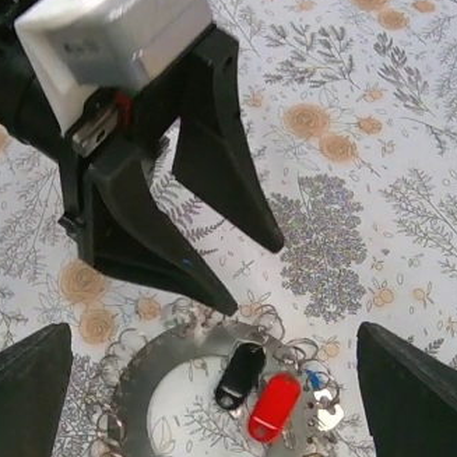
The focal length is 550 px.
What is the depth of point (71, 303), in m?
0.42
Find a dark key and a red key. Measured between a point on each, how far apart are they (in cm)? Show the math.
Dark key: at (246, 364), depth ≈ 37.5 cm
Red key: at (277, 401), depth ≈ 35.1 cm
Difference across the image ≈ 2.7 cm
Depth difference = 37.5 - 35.1 = 2.4 cm
Total distance = √(difference across the image² + depth difference²) = √(2.7² + 2.4²) = 3.6 cm
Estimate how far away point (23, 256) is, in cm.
43.9
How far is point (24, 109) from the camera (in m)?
0.24
